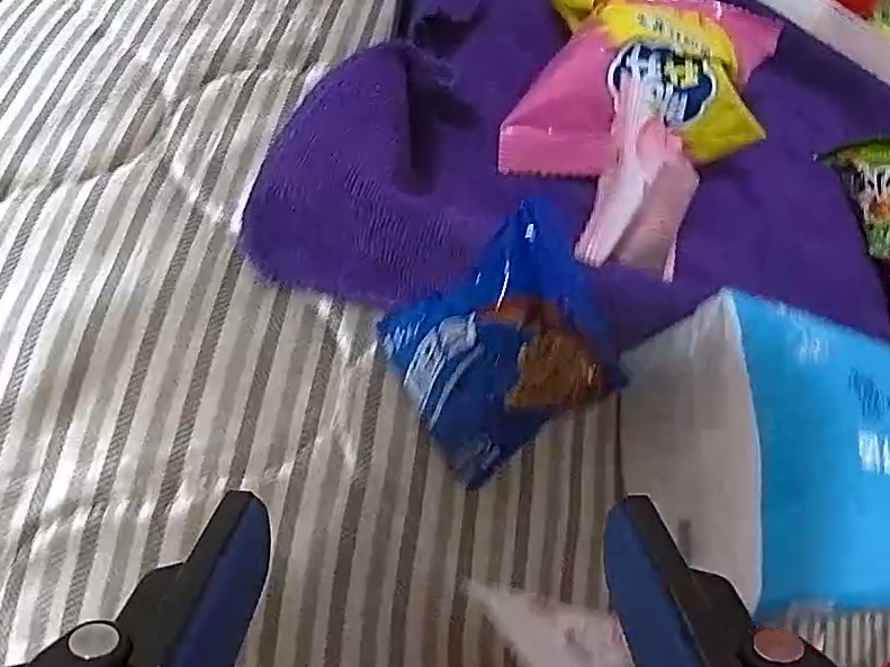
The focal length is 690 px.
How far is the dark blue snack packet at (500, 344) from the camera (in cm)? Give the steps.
Actual size ≈ 5.5 cm
Endpoints: (418, 404), (586, 284)
Size in the image = √((586 − 418)² + (404 − 284)²) = 206 px
Distance = focal length × actual size ÷ size in the image = 690 × 5.5 ÷ 206 = 18.4 cm
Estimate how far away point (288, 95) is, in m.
0.226
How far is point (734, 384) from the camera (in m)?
0.167
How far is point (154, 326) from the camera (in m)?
0.176
